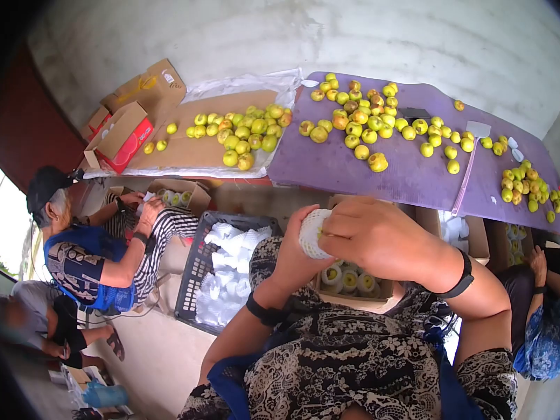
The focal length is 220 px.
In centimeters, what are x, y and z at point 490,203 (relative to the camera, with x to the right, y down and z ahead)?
(80.3, -3.5, 52.7)

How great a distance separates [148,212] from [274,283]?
25.37 inches

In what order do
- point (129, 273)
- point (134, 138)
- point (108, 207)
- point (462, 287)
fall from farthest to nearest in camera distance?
point (134, 138) → point (108, 207) → point (129, 273) → point (462, 287)

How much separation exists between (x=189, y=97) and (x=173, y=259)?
112.8cm

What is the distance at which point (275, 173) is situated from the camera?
0.767 metres

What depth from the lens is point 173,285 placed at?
3.543 ft

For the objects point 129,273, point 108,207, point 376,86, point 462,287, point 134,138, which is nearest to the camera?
point 462,287

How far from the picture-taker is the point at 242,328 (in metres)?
0.331

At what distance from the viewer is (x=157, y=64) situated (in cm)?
112.5

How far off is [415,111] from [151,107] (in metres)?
1.783

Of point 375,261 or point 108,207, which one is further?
point 108,207

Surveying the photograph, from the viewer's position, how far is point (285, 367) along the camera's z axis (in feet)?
0.746

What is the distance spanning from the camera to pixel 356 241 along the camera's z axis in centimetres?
19.7

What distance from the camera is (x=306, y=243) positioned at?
317mm

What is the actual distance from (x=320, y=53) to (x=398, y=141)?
691 millimetres

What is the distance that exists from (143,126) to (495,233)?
2044 mm

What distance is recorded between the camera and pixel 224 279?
89.9cm

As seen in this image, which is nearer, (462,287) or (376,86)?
(462,287)

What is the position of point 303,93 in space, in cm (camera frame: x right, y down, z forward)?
(11.2, -60.9, 100.3)

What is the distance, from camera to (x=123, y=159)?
1019 mm

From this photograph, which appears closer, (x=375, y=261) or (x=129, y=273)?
(x=375, y=261)

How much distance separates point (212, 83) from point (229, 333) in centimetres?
149.9

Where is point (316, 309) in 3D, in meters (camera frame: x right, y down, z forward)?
(0.093, 0.262, 0.515)
